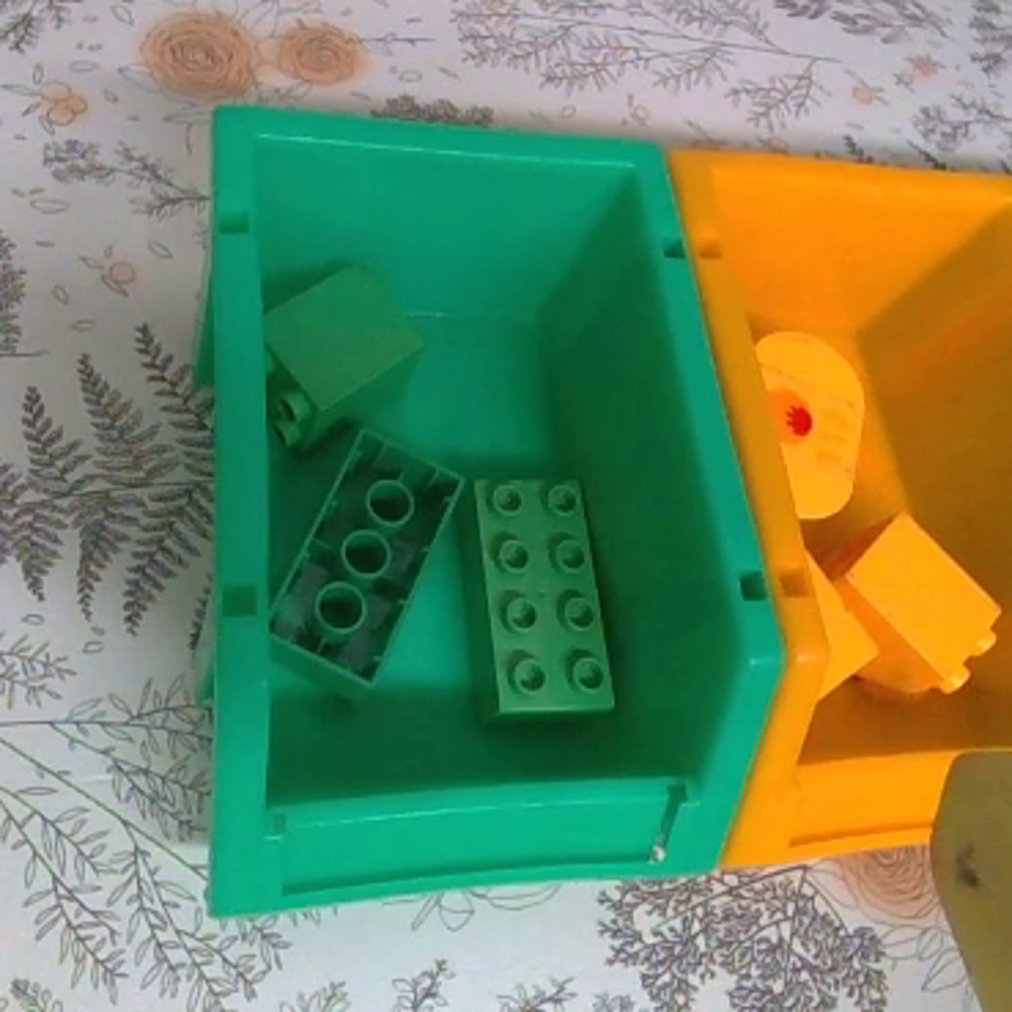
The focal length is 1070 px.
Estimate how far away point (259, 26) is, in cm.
38.0
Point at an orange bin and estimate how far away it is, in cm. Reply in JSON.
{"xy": [1002, 431], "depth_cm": 31.1}
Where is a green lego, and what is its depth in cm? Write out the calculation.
Position in the image: (544, 651)
Edges: (527, 482), (547, 714)
Span in the image = √((547 − 527)² + (714 − 482)²) = 233 px
Physical span ≈ 6.3 cm
Depth = focal length × physical span / span in the image = 1070 × 6.3 / 233 = 28.9 cm
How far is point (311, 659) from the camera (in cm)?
26.1
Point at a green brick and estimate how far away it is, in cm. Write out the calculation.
Position in the image: (390, 500)
Edges: (307, 677), (413, 457)
Span in the image = √((413 − 307)² + (677 − 457)²) = 244 px
Physical span ≈ 6.6 cm
Depth = focal length × physical span / span in the image = 1070 × 6.6 / 244 = 28.9 cm
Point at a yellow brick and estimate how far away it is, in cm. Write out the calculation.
Position in the image: (928, 618)
Edges: (847, 558), (966, 676)
Span in the image = √((966 − 847)² + (676 − 558)²) = 168 px
Physical span ≈ 4.4 cm
Depth = focal length × physical span / span in the image = 1070 × 4.4 / 168 = 28.0 cm
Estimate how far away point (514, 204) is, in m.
0.289
